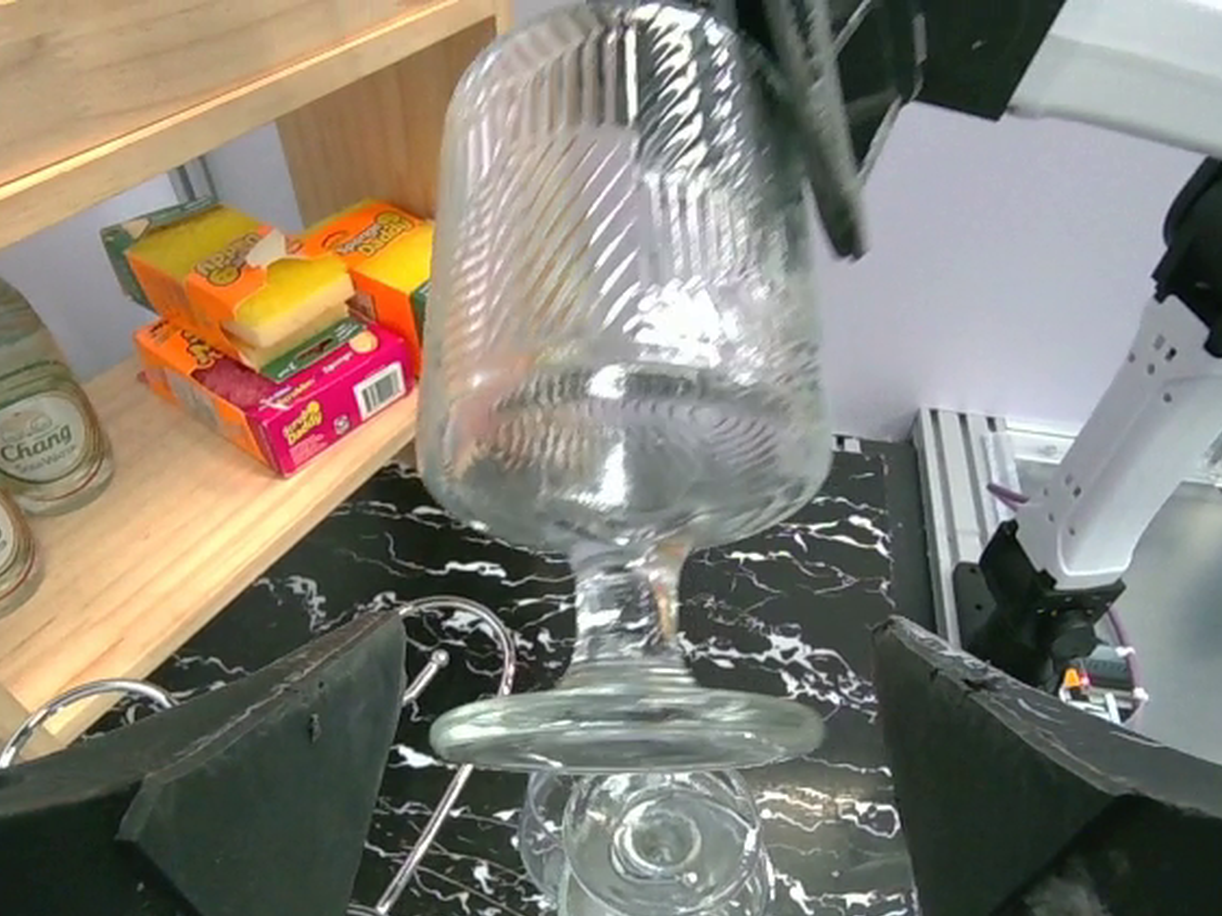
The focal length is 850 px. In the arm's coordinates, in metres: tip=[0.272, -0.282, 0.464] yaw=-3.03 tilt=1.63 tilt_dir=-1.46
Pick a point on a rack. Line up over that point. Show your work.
Rack: at (79, 98)
Spot straight below the gripper: (632, 638)
Offset right in the image ≈ -0.197 m
Offset up in the image ≈ 0.221 m
Image right, in the arm's axes = (cos(yaw), sin(yaw)) = (cos(-3.03), sin(-3.03)) = (-0.994, -0.111)
Image up, in the arm's axes = (-sin(yaw), cos(yaw)) = (0.111, -0.994)
Move = offset right * image right + offset up * image up = -0.197 * (-0.994, -0.111) + 0.221 * (0.111, -0.994) = (0.220, -0.198) m
New position = tip + move = (0.272, -0.282) + (0.220, -0.198) = (0.492, -0.480) m
Distance to move = sqrt(0.220^2 + (-0.198)^2) = 0.296 m
Lined up already (within 0.02 m)? 0.296 >= 0.02, so no
